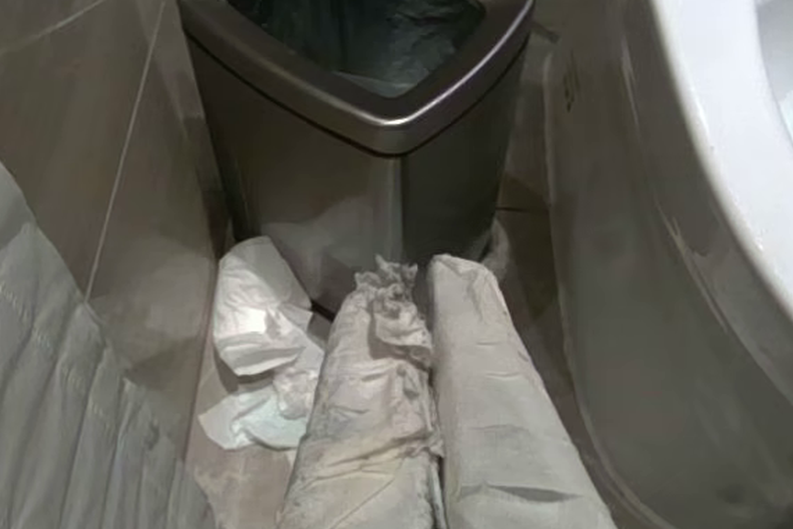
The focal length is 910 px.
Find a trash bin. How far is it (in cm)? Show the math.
Location: (356, 24)
Opposite edges: (208, 124), (523, 44)
Apparent size = √((523 − 208)² + (124 − 44)²) = 325 px
Physical size ≈ 24.2 cm
Depth = focal length × physical size ÷ apparent size = 910 × 24.2 ÷ 325 = 67.8 cm
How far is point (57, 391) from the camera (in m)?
0.27
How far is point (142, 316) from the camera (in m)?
0.65
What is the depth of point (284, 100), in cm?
60.5
